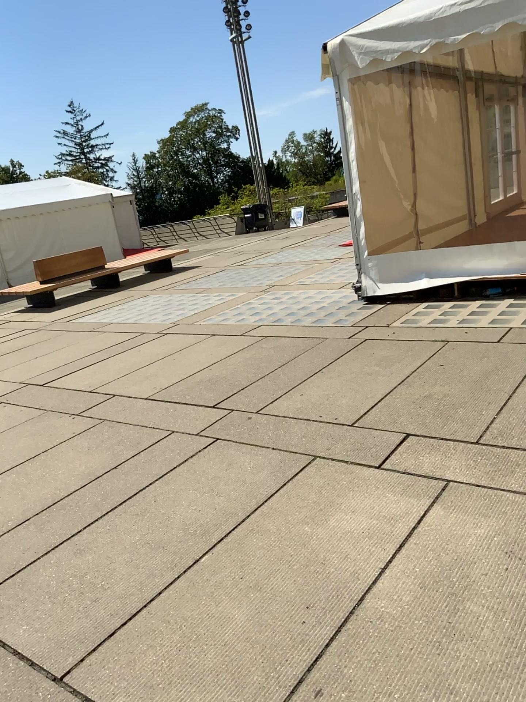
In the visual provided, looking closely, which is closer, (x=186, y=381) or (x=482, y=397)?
(x=482, y=397)

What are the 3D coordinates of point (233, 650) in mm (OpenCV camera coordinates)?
(-98, 1043, 1984)

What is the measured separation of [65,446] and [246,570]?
2040mm

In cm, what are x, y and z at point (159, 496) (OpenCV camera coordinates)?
(-55, 82, 311)

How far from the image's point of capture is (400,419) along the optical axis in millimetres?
3564

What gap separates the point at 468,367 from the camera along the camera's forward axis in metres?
4.20

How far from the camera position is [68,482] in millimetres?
3445

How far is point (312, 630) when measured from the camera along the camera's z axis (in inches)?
79.3

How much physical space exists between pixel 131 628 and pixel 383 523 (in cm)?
113

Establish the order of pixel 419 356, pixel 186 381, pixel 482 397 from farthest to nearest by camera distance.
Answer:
pixel 186 381 → pixel 419 356 → pixel 482 397

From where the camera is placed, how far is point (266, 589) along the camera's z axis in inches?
88.9

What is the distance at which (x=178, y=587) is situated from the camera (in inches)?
92.7

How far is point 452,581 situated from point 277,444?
153cm

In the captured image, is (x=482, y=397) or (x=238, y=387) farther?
(x=238, y=387)

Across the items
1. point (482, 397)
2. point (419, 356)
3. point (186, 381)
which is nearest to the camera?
point (482, 397)

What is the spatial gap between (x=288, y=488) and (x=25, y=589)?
1.29m

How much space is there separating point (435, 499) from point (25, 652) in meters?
1.81

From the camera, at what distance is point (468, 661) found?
1788mm

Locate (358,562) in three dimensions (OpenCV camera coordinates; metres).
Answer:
(0.39, 0.88, 2.33)

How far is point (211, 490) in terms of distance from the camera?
3.08 metres

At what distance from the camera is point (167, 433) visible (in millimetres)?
3951

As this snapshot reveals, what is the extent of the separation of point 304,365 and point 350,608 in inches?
113
